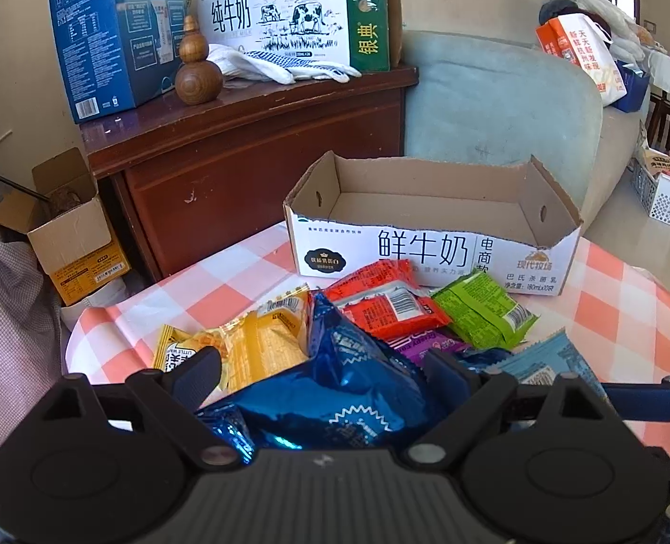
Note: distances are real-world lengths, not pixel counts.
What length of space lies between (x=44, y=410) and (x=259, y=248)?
362mm

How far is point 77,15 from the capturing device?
28.9 centimetres

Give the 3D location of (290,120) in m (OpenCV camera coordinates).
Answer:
(-0.053, -0.186, 0.401)

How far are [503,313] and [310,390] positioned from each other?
0.691 feet

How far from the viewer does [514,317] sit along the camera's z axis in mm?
249

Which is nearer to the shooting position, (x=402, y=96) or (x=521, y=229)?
(x=521, y=229)

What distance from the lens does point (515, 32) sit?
48.52 inches

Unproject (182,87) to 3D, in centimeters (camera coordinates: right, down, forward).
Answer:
(-16.4, -20.0, 31.9)

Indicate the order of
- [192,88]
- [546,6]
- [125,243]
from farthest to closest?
[546,6]
[125,243]
[192,88]

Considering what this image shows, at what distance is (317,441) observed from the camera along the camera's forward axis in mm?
85

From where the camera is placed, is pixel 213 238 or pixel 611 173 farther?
pixel 611 173

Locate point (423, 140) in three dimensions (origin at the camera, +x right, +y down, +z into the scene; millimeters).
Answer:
(150, -218, 549)

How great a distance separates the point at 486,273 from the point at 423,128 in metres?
0.327

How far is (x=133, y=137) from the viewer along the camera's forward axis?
0.276m

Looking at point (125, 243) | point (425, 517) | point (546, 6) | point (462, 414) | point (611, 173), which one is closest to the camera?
point (425, 517)

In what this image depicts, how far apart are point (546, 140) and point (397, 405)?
0.448 meters

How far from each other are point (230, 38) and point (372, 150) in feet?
1.057

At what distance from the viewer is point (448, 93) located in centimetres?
46.8

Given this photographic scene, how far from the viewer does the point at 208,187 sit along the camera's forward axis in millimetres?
374

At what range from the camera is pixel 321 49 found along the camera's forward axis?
0.426m

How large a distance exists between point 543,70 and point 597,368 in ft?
1.174

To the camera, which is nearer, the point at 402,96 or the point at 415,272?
the point at 415,272

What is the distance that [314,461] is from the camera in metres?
0.057
